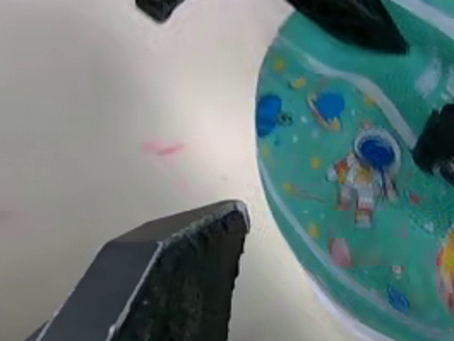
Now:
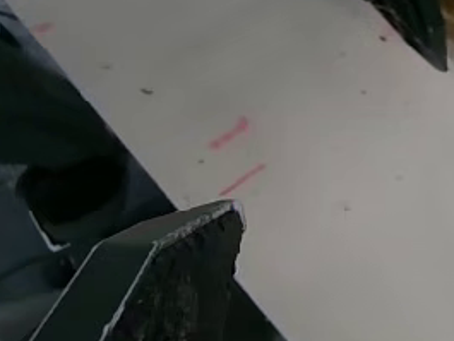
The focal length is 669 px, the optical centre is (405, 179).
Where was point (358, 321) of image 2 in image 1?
out of view
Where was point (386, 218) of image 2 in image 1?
out of view
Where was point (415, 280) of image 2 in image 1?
out of view
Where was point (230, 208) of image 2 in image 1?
on the gripper
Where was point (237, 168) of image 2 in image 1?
out of view
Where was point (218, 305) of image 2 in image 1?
on the gripper
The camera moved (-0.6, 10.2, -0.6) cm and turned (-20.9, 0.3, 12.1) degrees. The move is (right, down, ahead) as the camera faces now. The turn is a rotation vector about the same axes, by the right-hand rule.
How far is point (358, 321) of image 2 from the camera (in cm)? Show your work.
Match in image 1: out of view, so can't triangulate
Depth by eye ≈ 26.5 cm
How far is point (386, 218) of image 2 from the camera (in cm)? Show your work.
Match in image 1: out of view, so can't triangulate
Depth by eye ≈ 27.7 cm
